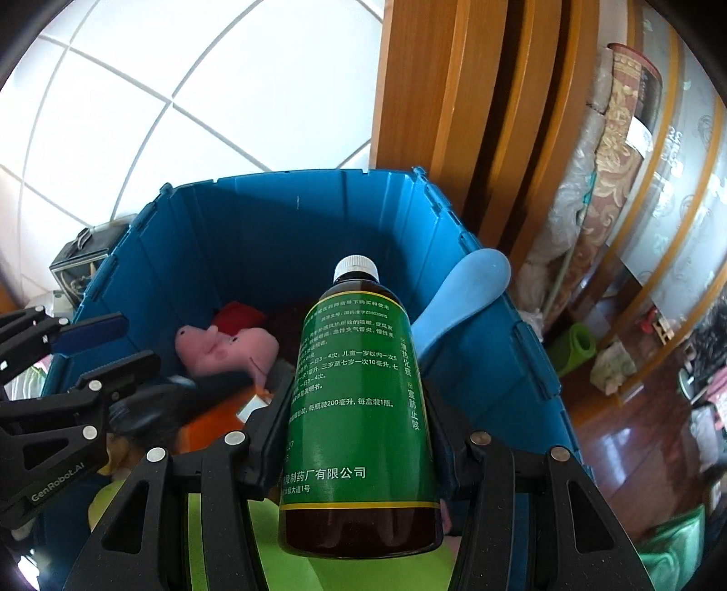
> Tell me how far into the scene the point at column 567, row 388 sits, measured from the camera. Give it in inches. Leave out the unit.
34.1
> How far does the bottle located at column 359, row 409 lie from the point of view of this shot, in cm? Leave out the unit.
7.6
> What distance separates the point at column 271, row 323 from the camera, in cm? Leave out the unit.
44.7
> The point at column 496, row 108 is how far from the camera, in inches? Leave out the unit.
15.6
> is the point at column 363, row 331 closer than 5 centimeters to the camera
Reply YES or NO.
NO.
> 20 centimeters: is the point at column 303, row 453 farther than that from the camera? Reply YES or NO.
NO.
